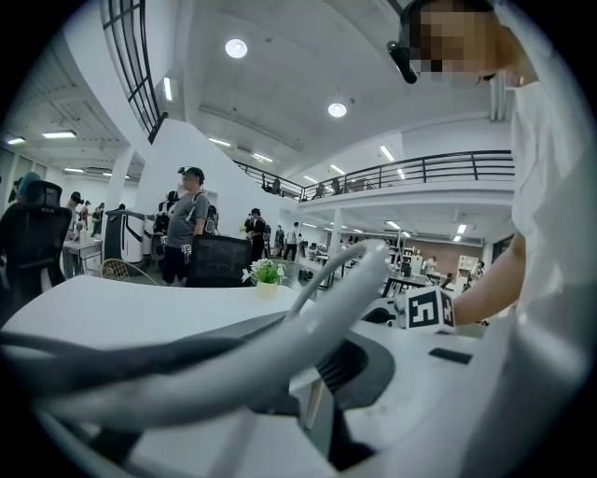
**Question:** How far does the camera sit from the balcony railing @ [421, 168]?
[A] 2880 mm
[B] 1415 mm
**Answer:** [A]

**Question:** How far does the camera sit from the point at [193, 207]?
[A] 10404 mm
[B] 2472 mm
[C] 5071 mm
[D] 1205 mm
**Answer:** [D]

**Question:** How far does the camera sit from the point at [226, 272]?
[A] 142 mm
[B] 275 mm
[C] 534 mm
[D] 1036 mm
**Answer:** [D]

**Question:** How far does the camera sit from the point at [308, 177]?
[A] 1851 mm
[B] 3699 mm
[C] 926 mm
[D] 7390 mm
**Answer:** [D]

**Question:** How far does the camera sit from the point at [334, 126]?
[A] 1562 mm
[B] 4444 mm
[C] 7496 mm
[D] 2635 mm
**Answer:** [B]

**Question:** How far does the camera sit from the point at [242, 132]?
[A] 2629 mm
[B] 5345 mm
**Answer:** [B]

